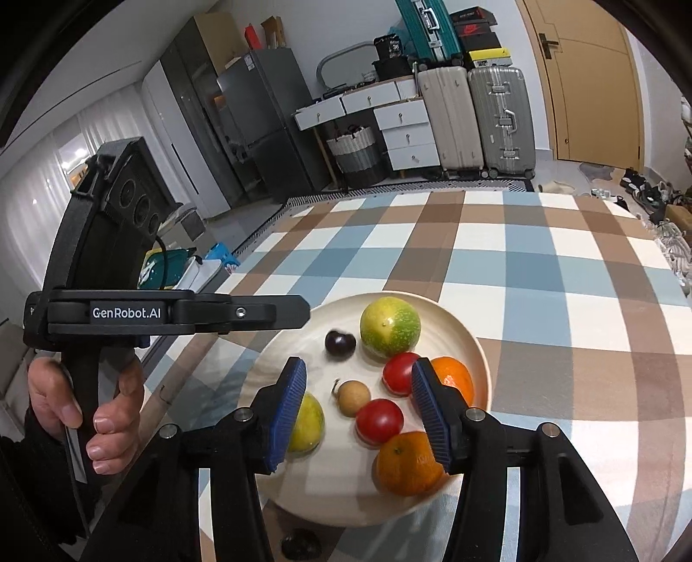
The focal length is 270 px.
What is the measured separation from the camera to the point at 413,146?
59.61 inches

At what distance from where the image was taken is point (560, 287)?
7.83 inches

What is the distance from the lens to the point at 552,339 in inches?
6.55

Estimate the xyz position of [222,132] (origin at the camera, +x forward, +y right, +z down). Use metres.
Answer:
(1.951, -1.327, -1.630)

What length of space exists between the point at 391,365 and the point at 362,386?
2.5 cm

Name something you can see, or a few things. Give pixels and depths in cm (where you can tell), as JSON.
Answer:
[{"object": "cream plate", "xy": [471, 346], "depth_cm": 16.7}, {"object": "brown longan", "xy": [353, 398], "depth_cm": 16.9}, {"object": "dark plum", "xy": [340, 344], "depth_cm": 21.2}, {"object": "dark fruit", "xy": [300, 544]}]

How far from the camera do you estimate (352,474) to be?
0.145m

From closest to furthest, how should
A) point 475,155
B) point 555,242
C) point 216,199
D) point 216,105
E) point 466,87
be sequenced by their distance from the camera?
1. point 555,242
2. point 466,87
3. point 475,155
4. point 216,105
5. point 216,199

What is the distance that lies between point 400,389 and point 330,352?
74mm

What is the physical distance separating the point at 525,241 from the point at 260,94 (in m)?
2.130

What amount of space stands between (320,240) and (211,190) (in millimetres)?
2947

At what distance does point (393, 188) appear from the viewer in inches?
65.44

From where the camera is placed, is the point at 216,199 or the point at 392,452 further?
the point at 216,199

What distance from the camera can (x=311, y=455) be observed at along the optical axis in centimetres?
16.2

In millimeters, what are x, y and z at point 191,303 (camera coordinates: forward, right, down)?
(113, -83, 2)

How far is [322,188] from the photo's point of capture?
2.085 meters

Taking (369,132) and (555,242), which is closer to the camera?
(555,242)

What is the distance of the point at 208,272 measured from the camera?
0.737 meters
